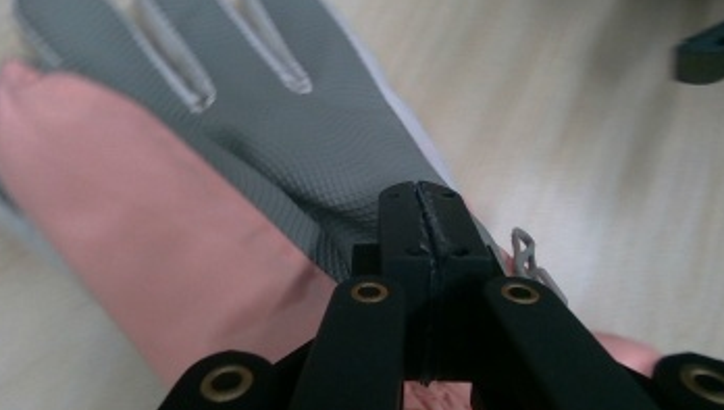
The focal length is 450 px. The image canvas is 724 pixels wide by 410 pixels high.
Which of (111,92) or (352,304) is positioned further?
(111,92)

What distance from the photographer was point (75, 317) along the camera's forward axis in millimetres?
128

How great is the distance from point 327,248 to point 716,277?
0.475ft

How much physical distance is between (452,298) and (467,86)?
0.114 meters

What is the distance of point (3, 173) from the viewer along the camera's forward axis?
10.9cm

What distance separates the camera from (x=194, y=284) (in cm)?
10.9

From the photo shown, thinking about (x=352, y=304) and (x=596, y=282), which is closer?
(x=352, y=304)

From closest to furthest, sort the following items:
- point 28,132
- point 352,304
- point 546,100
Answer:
point 352,304 → point 28,132 → point 546,100

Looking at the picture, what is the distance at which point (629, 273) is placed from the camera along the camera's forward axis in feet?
0.512

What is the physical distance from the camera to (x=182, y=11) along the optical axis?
0.504 ft

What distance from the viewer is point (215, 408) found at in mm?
53

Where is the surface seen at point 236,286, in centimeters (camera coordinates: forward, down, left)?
(10.9, 1.9, 3.0)

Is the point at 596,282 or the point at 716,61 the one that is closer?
the point at 716,61

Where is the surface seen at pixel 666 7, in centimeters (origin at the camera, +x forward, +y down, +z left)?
(20.0, -9.2, -14.1)

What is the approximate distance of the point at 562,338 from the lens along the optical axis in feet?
0.199

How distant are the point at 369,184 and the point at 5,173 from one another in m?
0.088

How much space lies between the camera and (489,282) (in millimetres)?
75

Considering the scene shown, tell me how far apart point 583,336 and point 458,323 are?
0.024 m

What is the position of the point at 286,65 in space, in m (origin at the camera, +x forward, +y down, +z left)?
(0.152, -0.047, 0.025)

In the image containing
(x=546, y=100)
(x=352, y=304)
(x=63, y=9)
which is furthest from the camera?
(x=546, y=100)

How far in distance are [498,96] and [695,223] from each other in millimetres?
89

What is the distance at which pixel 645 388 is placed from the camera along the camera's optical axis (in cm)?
5.8

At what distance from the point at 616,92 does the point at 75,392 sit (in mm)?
213
